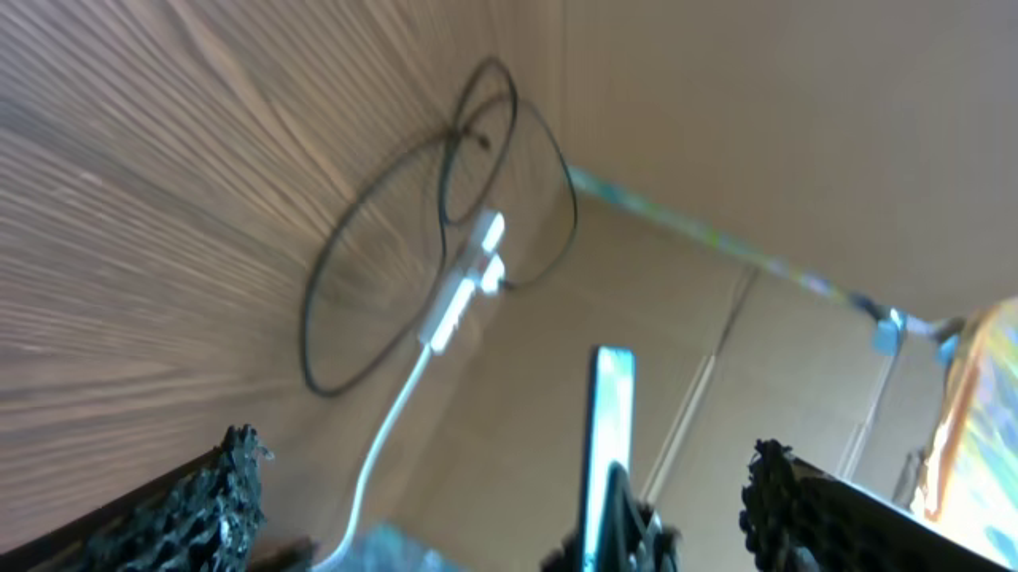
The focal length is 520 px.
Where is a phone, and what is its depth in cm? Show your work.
Position in the image: (613, 363)
Opposite edges: (601, 535), (614, 348)
Apparent size = √((614 - 601)² + (535 - 348)²) = 187 px
True size ≈ 13.0 cm
Distance = focal length × true size / apparent size = 520 × 13.0 / 187 = 36.1 cm
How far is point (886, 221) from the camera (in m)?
0.77
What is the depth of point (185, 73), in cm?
23.4
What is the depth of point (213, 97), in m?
0.25
